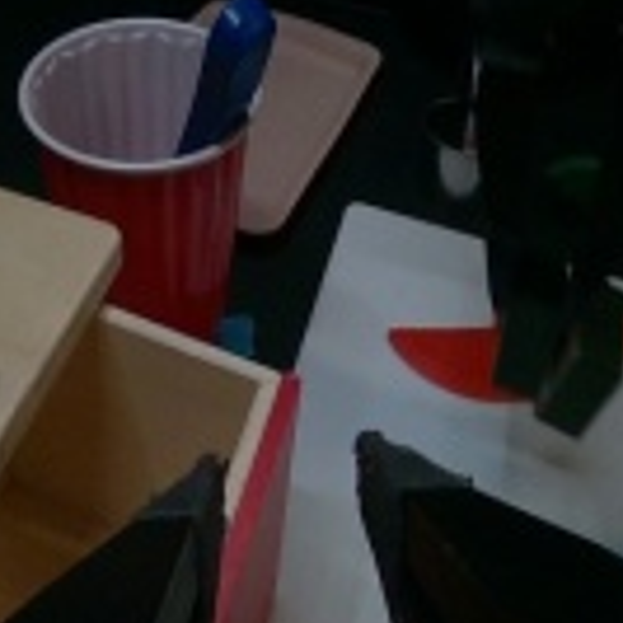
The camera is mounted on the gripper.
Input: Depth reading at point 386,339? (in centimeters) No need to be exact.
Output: About 39 centimetres.
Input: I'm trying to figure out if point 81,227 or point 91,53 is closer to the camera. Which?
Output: Point 81,227.
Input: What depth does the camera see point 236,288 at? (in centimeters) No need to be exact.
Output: About 41 centimetres.
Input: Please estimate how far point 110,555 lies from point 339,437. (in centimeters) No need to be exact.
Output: About 25 centimetres.
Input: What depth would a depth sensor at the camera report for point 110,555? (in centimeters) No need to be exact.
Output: About 10 centimetres.
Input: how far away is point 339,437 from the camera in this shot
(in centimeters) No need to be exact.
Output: About 35 centimetres.
